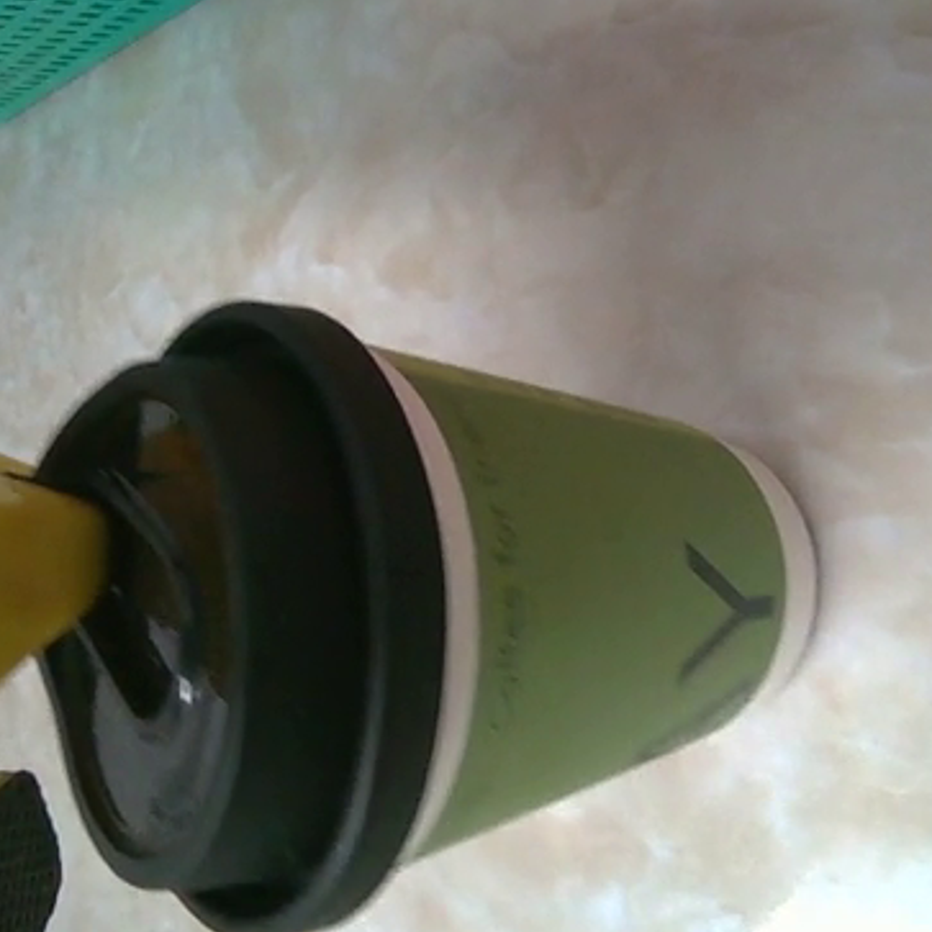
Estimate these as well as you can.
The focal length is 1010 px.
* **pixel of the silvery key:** silvery key not visible
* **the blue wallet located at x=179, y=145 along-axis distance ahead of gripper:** blue wallet not found
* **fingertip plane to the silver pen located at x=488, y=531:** not visible
* **the takeout coffee located at x=581, y=614 z-depth:** 14 cm
